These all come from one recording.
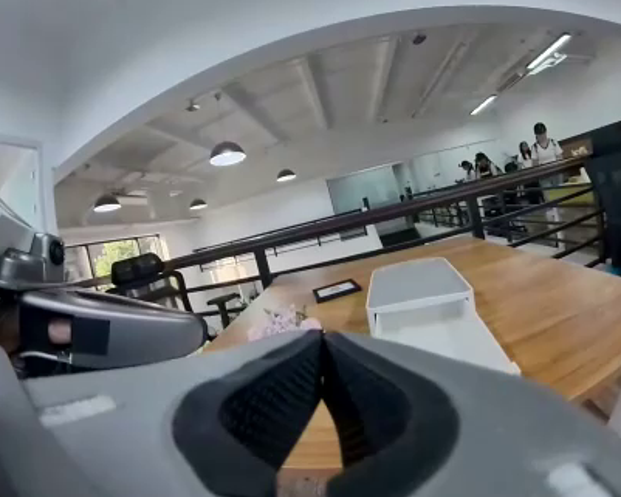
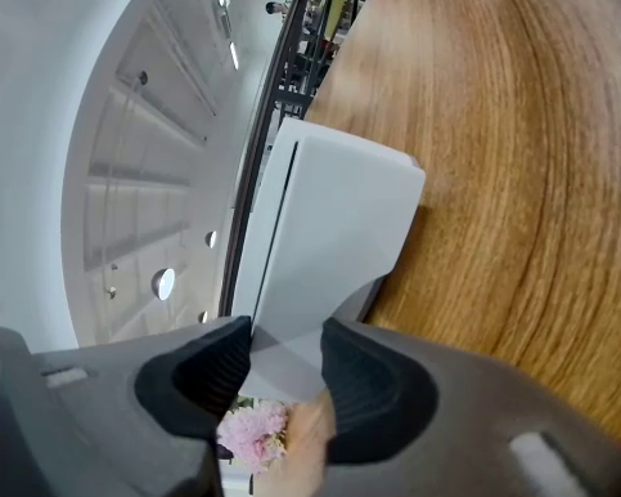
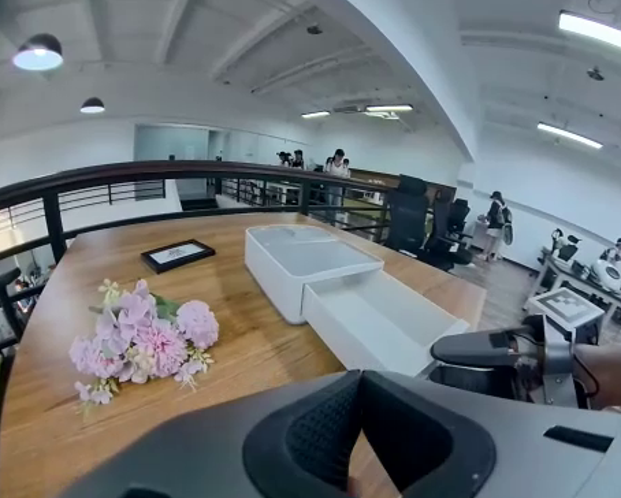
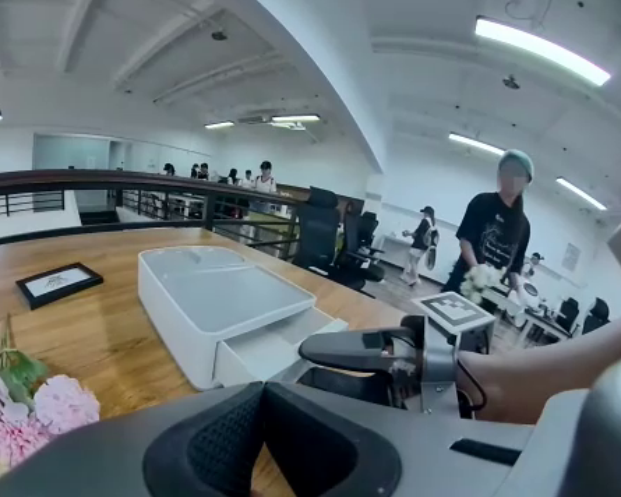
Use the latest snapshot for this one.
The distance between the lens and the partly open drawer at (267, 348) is 0.28 m.
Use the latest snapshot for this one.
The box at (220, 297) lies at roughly 0.25 m from the camera.
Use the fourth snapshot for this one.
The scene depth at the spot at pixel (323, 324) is 0.31 m.
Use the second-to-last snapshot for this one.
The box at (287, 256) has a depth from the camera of 0.37 m.
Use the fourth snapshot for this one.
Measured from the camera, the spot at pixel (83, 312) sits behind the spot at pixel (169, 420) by 0.16 m.
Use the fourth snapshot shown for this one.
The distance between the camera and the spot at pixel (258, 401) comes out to 0.08 m.
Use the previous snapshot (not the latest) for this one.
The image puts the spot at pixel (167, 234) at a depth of 0.64 m.
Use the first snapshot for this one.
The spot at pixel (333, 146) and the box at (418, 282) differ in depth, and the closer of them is the box at (418, 282).
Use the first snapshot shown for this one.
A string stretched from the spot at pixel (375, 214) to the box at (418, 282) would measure 0.81 m.
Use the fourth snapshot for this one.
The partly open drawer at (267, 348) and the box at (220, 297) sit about 0.10 m from each other.
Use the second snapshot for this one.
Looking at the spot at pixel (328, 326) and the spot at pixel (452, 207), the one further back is the spot at pixel (328, 326).
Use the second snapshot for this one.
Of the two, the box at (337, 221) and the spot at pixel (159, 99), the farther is the spot at pixel (159, 99).
